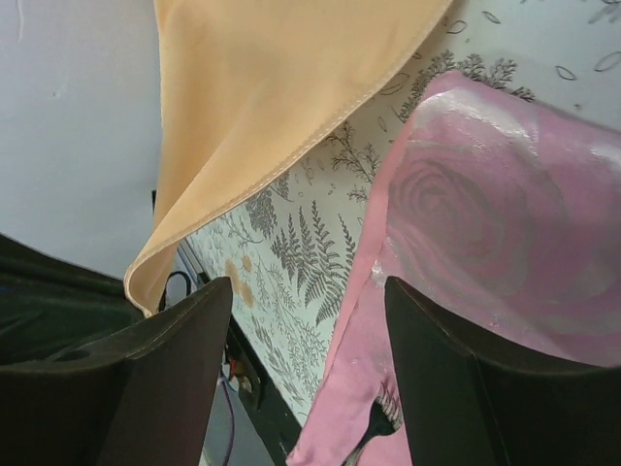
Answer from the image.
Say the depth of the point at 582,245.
Approximately 4.5 in.
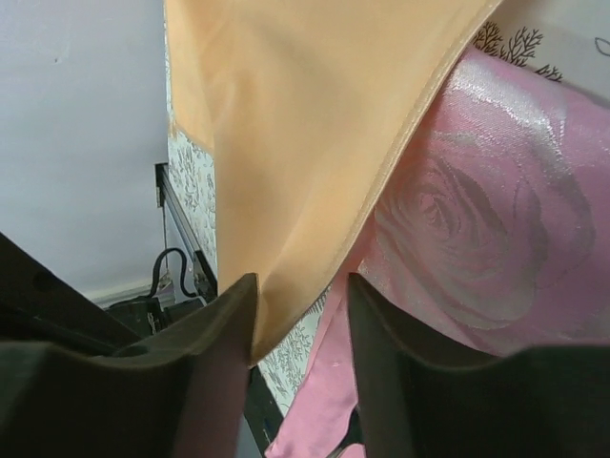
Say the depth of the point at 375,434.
Approximately 3.3 in.
